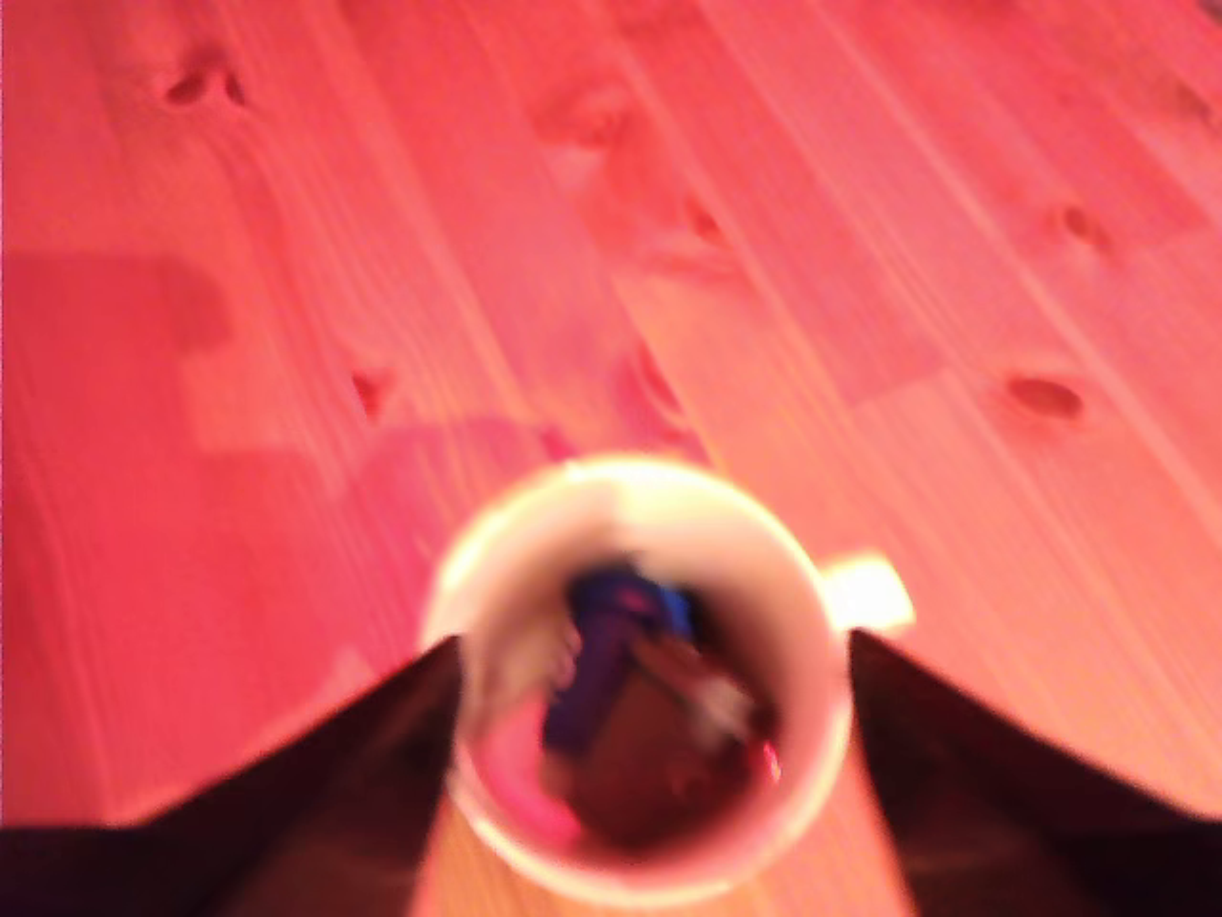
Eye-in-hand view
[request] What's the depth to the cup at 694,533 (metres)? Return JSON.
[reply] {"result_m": 0.191}
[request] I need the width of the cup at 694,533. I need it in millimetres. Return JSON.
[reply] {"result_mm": 83}
